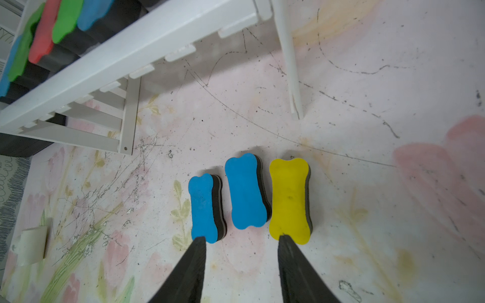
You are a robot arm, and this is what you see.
Projected onto the approach axis, the distance from the fingertips to the yellow eraser @ (290, 222) comes to 47 mm.
In the pointing direction, the distance still to close between the jaws and the blue eraser @ (251, 208) is 65 mm.
Relative to the gripper, the yellow eraser @ (290, 222) is on the right.
The left-right offset of the blue eraser @ (251, 208) with respect to the end effector is 11 mm to the right.
